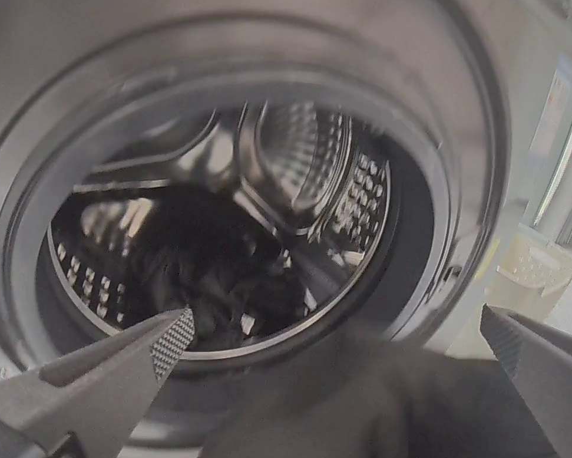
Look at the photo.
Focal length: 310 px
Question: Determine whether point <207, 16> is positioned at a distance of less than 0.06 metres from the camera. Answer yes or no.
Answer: No.

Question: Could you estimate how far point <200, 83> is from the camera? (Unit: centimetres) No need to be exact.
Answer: 12 centimetres, roughly.

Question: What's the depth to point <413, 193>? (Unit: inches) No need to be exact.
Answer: Around 9 inches.

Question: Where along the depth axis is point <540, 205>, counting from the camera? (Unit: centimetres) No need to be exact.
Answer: About 155 centimetres.

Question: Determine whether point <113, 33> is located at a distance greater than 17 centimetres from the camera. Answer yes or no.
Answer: No.

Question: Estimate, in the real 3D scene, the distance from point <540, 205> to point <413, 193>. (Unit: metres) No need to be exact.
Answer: It's about 2.00 metres.

